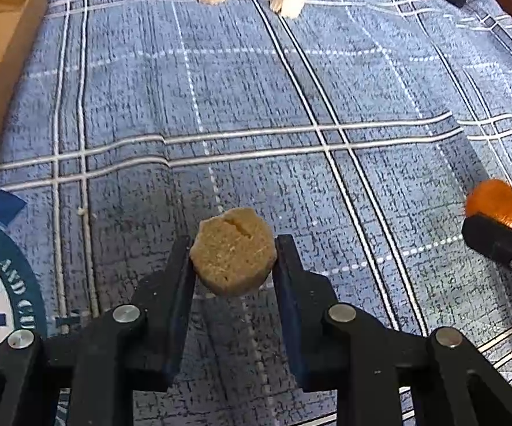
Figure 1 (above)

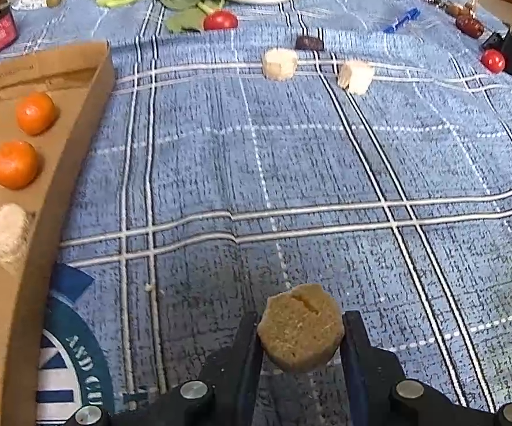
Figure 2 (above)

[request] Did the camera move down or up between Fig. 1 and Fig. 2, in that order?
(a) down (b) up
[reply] b
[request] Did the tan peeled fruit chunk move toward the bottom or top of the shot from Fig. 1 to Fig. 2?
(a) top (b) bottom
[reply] b
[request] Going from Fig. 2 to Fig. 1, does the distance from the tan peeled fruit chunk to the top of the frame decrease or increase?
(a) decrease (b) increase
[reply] a
